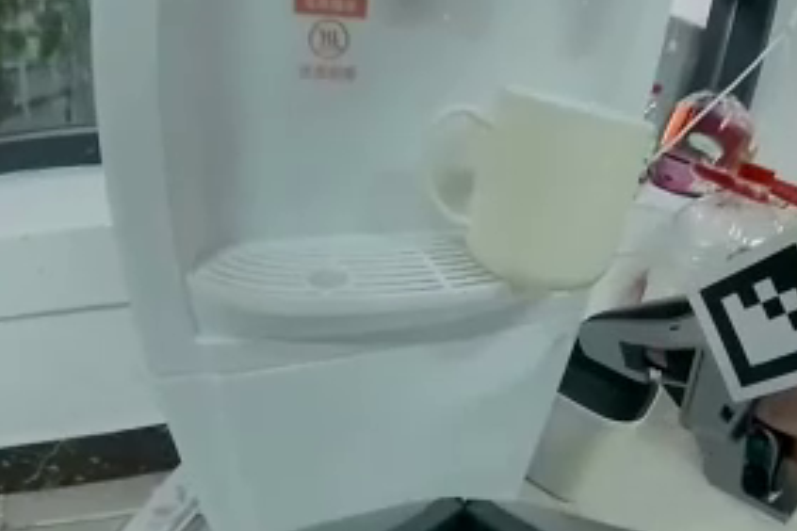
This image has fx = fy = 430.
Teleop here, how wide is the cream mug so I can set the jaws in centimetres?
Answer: 7.8 cm or so.
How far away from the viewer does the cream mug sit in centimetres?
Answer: 18.7 cm.
